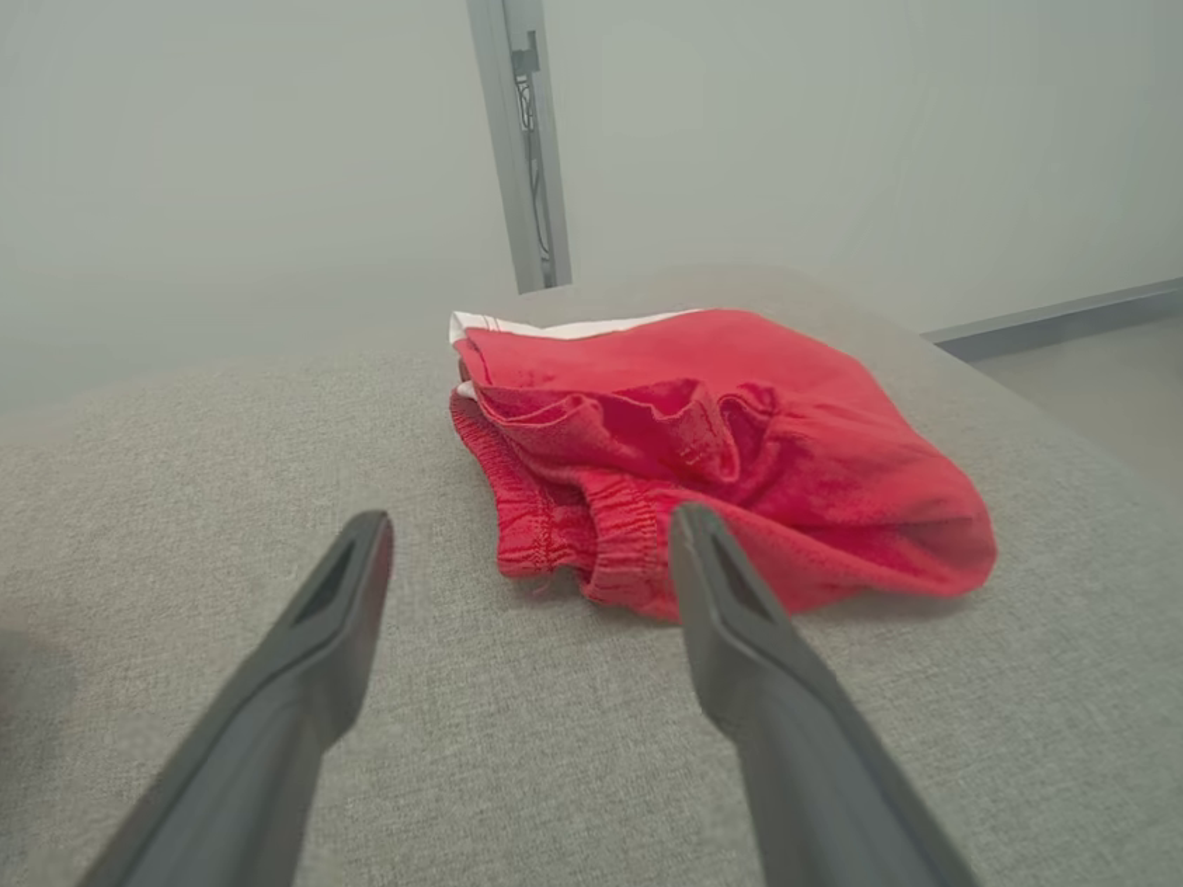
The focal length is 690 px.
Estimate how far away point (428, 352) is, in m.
0.41
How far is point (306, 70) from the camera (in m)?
0.65
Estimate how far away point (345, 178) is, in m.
0.71
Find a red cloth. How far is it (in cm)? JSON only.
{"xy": [699, 406], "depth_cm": 20.2}
